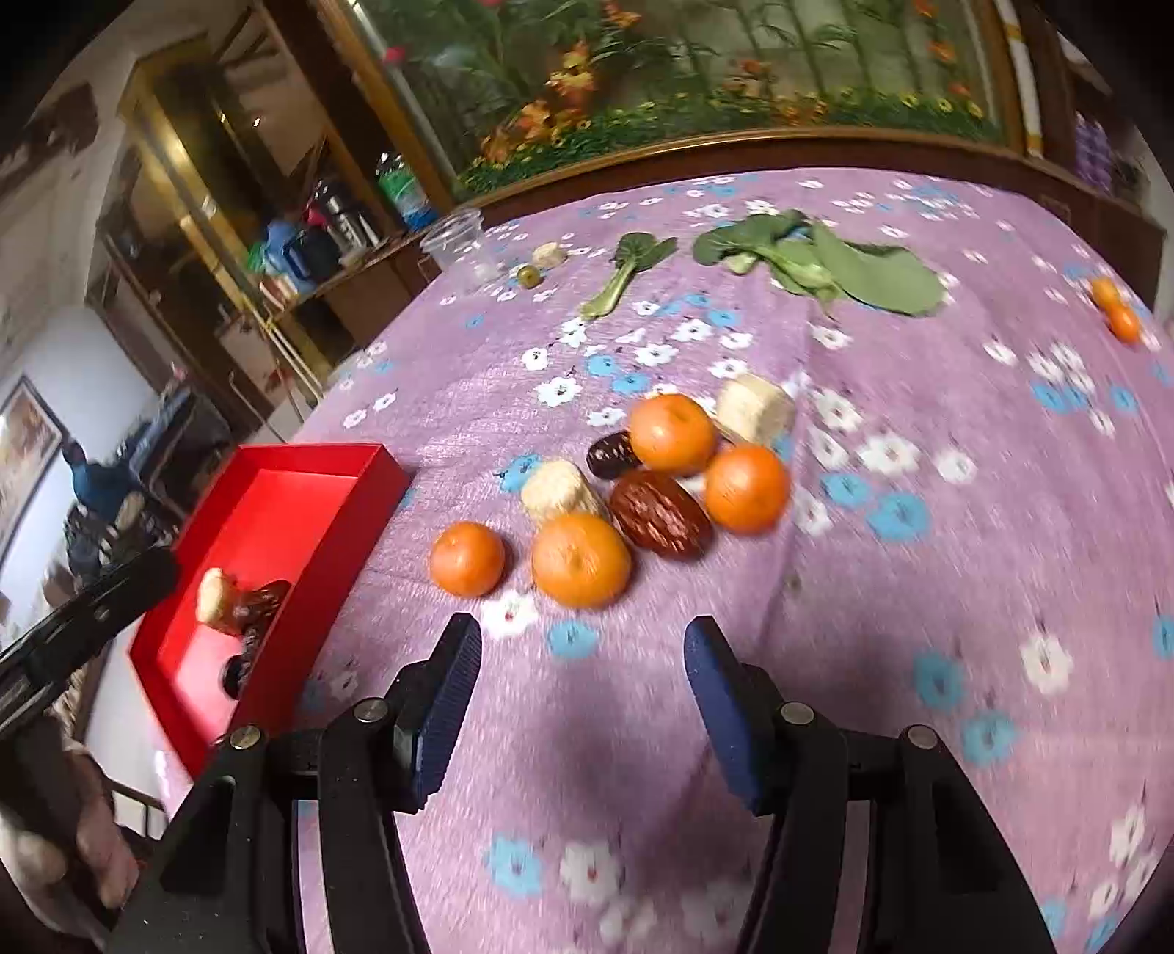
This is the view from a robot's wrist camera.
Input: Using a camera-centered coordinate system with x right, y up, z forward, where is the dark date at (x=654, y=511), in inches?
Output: (1.1, -0.1, 6.5)
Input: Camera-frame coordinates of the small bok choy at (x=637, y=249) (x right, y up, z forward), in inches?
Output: (2.1, 9.1, 14.1)
